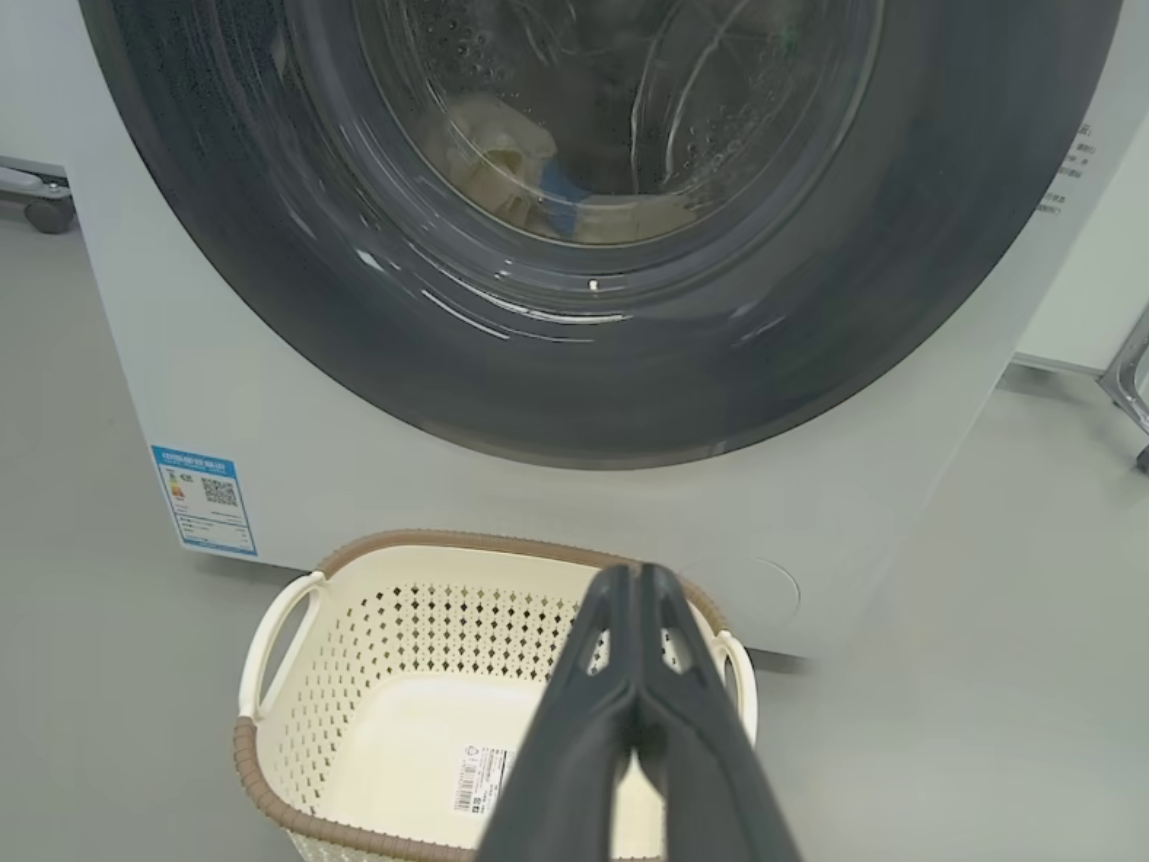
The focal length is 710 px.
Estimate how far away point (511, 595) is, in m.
0.558
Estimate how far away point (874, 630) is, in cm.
72.4
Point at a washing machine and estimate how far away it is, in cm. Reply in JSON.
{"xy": [579, 248], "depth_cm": 45.4}
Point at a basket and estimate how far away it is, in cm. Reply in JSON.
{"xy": [378, 737], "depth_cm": 54.5}
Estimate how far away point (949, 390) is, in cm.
45.9
